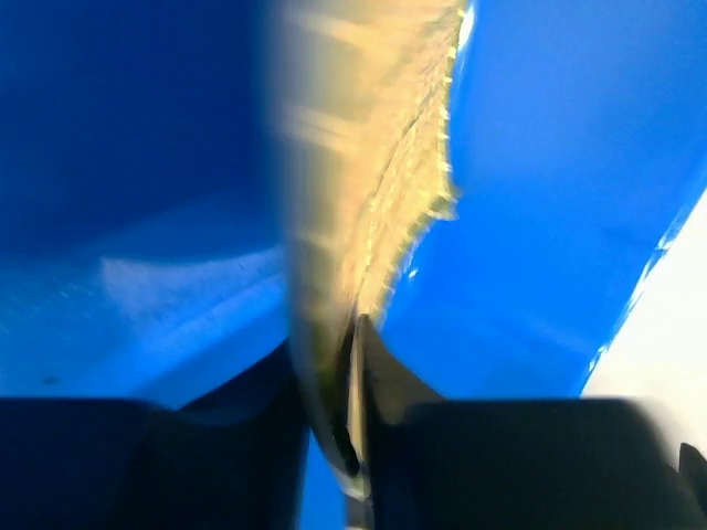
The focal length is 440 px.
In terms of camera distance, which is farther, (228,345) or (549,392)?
(549,392)

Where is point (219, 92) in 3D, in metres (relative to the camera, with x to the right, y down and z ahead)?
(-0.044, -0.059, 0.143)

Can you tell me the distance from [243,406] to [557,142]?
0.739ft

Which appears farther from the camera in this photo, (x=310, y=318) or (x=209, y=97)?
(x=209, y=97)

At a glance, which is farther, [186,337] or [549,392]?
[549,392]

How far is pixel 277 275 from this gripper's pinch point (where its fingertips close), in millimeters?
66

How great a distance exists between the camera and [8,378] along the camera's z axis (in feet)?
0.42

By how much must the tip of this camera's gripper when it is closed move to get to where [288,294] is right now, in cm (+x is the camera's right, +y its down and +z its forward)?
(-2.6, -0.4, 7.0)

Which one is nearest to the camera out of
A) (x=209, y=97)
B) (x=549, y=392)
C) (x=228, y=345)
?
(x=209, y=97)

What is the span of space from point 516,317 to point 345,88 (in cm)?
20.7

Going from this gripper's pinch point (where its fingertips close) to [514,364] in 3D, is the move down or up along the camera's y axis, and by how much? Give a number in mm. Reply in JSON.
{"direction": "down", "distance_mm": 49}

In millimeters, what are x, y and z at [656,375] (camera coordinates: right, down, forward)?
(437, 154, 618)

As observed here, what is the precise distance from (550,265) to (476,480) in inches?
10.45

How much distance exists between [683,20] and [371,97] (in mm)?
140

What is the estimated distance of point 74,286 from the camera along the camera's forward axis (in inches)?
5.16

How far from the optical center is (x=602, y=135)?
219 mm

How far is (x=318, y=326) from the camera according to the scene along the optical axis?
0.11 meters

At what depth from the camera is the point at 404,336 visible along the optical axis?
307 mm

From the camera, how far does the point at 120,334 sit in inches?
5.98

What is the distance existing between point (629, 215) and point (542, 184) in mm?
47

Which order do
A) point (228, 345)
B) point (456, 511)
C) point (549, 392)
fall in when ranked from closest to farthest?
point (456, 511), point (228, 345), point (549, 392)

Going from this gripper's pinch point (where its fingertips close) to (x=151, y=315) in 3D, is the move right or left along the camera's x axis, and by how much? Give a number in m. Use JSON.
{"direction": "left", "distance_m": 0.068}

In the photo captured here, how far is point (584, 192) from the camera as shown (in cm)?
23.8

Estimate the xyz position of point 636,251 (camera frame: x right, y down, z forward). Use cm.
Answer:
(15.7, -1.0, 23.8)

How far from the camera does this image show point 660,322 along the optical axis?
583 mm

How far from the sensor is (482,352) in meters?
0.30

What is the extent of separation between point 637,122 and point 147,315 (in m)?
0.24
